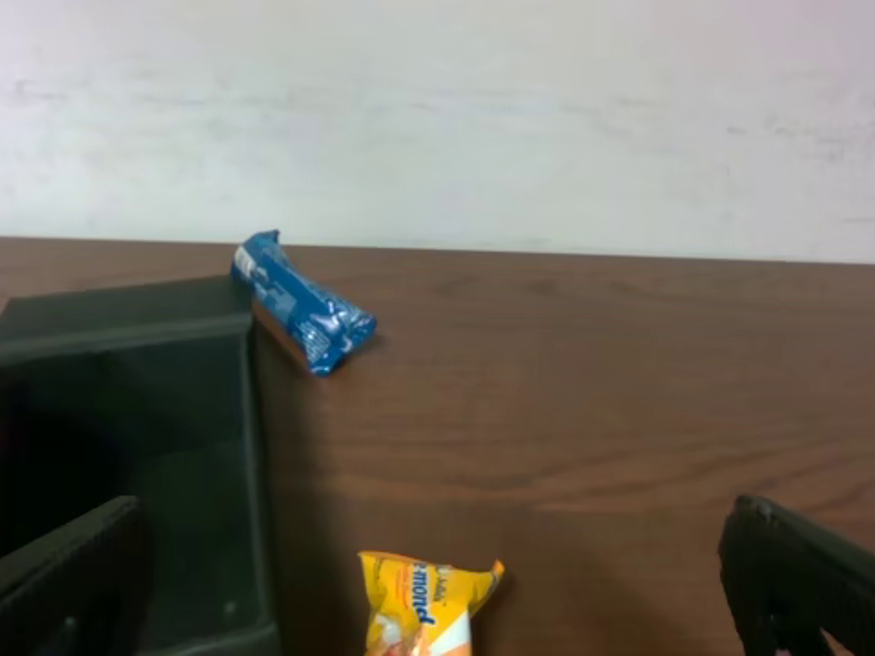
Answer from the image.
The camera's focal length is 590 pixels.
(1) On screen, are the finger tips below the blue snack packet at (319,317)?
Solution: yes
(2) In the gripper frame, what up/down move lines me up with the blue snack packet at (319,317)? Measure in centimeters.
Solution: down 10.1
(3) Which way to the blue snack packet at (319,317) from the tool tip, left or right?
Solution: left
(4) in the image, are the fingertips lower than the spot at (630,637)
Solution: no
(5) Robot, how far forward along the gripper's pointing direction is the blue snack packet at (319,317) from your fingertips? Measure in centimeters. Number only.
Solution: 31.7
